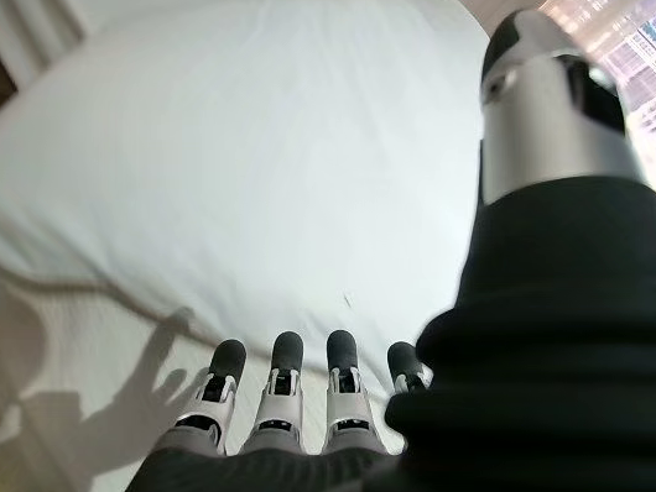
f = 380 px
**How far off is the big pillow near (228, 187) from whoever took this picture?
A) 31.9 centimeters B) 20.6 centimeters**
A

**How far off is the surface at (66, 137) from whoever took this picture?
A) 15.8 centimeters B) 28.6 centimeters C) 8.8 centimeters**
B

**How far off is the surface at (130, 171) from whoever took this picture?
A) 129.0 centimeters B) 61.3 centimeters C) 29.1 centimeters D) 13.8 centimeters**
C

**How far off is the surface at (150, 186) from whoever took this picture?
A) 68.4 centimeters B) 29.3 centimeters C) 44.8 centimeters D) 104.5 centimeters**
B

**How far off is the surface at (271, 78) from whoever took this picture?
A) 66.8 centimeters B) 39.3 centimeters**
B

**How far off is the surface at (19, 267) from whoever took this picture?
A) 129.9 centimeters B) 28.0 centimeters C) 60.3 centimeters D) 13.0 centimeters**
B

